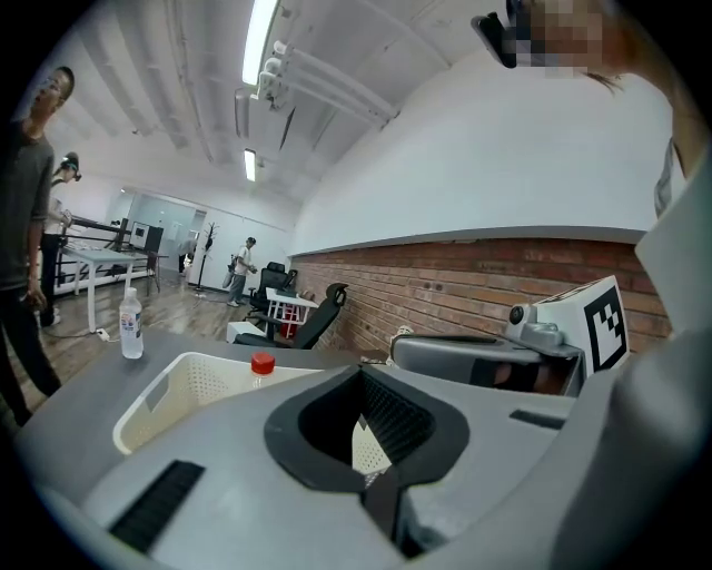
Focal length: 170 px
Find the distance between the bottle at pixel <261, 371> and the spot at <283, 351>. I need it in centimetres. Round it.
55 centimetres
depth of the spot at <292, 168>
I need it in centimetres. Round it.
310 centimetres
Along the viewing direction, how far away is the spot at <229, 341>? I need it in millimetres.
1779 millimetres
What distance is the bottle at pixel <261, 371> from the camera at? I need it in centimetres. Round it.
19 centimetres
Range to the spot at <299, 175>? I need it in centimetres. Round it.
330 centimetres
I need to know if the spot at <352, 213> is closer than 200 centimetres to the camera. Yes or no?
yes
